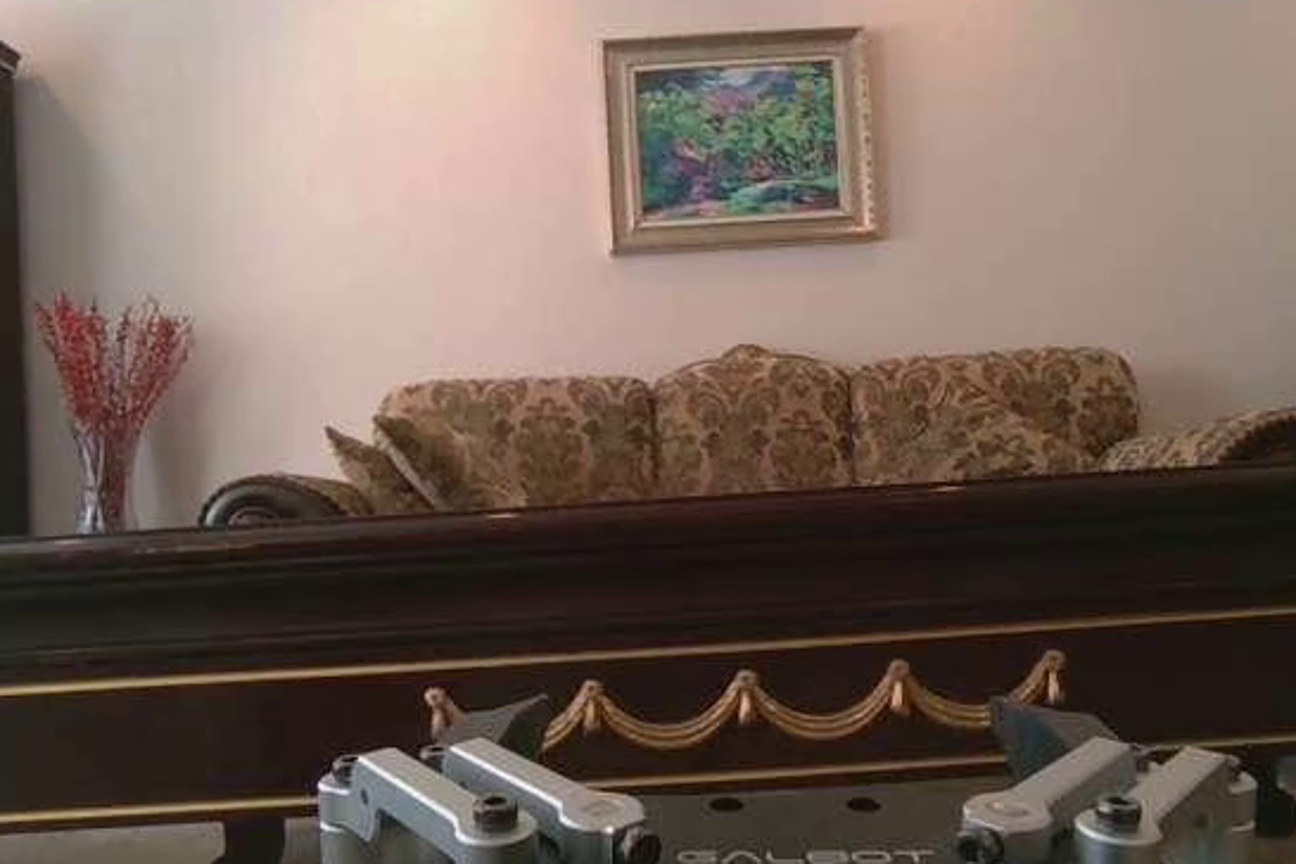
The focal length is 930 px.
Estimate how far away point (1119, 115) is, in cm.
262.7
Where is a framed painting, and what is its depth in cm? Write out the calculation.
Location: (734, 129)
Edges: (610, 146), (869, 133)
Size in the image = √((869 - 610)² + (146 - 133)²) = 259 px
True size ≈ 73.3 cm
Distance = focal length · true size / size in the image = 930 · 73.3 / 259 = 263.2 cm
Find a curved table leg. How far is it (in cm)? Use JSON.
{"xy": [250, 858], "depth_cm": 127.5}
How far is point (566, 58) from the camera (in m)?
2.655
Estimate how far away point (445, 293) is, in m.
2.619
